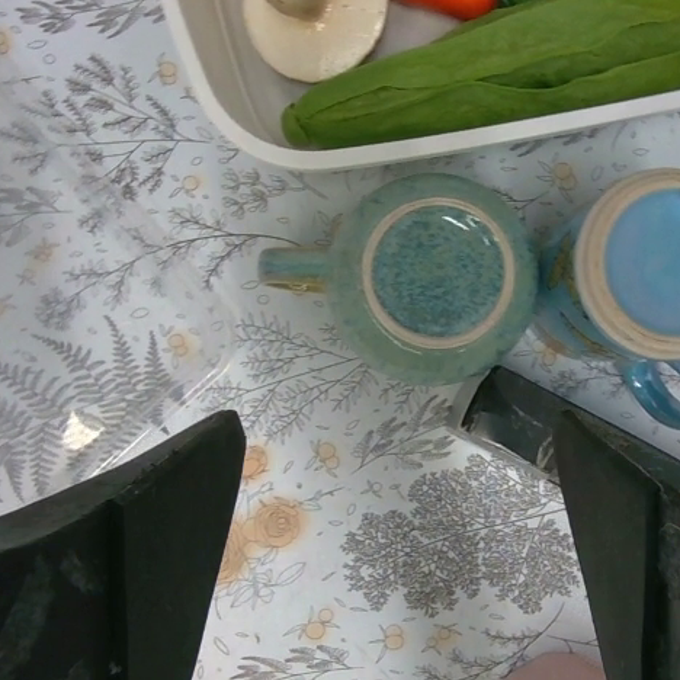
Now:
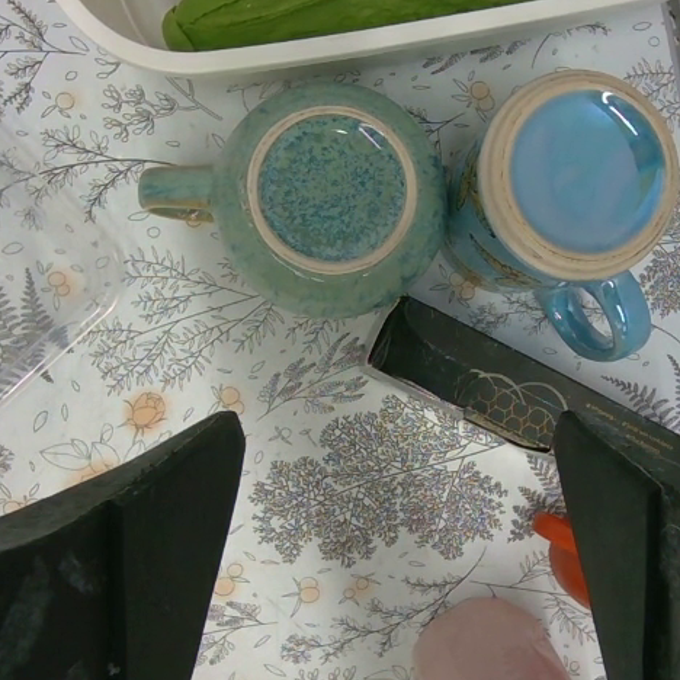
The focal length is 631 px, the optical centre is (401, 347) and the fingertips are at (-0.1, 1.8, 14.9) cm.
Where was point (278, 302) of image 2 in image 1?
[377, 368]
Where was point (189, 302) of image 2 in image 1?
[292, 364]
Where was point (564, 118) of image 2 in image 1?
[656, 213]
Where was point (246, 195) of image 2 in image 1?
[361, 277]
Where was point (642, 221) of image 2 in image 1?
out of view
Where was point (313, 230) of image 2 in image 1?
[419, 308]
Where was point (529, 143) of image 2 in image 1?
[623, 235]
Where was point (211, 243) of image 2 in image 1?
[314, 310]
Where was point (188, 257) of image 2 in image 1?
[292, 323]
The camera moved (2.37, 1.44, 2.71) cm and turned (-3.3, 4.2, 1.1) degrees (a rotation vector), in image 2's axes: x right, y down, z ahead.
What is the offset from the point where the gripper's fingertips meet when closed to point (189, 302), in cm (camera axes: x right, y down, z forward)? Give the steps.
Same point in image 1: (292, 364)
Lens distortion: small
Without the rotation = (292, 364) rotated by (3.3, -4.2, -1.1) degrees = (244, 330)
Disparity in x = 244 - 189 = 55 px
Pixels from centre = 244 - 401 = -157 px
Depth = (focal length × move right - pixels from centre × move ahead) / disparity = (631 × 2.37 - (-157) × 2.71) / 55 = (1495.47 - (-425.47)) / 55 = 1920.94 / 55 = 34.9 cm
Right of the camera = (x - centre x) × depth / focal length = (189 - 401) × 34.9 / 631 = -11.7 cm
Down from the camera = (y - centre y) × depth / focal length = (302 - 347) × 34.9 / 631 = -2.5 cm
Offset = (right, down, depth) - fingertips = (-11.7, -2.5, 34.9) - (-0.1, 1.8, 14.9) = (-11.6, -4.3, 20.0) cm
If I closed now, would that point be between the fingertips? no
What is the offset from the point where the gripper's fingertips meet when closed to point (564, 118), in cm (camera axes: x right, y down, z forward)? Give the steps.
Same point in image 1: (656, 213)
Lens distortion: small
Without the rotation = (656, 213) rotated by (3.3, -4.2, -1.1) degrees = (604, 174)
Disparity in y = 174 - 118 = 56 px
Pixels from centre = 174 - 347 = -173 px
Depth = (focal length × move down - pixels from centre × move ahead) / disparity = (631 × 1.44 - (-173) × 2.71) / 56 = (908.64 - (-468.83)) / 56 = 1377.47 / 56 = 24.6 cm
Right of the camera = (x - centre x) × depth / focal length = (564 - 401) × 24.6 / 631 = 6.4 cm
Down from the camera = (y - centre y) × depth / focal length = (118 - 347) × 24.6 / 631 = -8.9 cm
Offset = (right, down, depth) - fingertips = (6.4, -8.9, 24.6) - (-0.1, 1.8, 14.9) = (6.5, -10.7, 9.7) cm
If I closed now, would that point be between the fingertips? no
